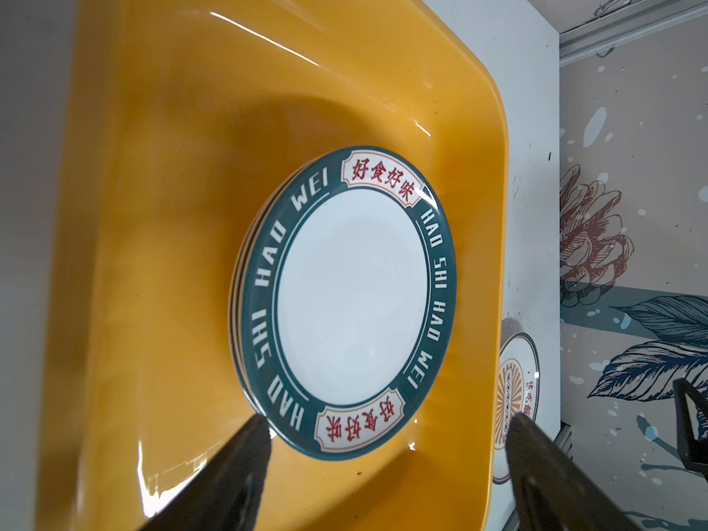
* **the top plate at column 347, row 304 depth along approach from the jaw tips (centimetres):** 10
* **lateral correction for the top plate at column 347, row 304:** left
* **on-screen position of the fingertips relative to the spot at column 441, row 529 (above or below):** above
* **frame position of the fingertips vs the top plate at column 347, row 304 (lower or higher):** lower
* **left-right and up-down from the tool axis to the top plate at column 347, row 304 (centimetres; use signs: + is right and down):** [-3, 3]
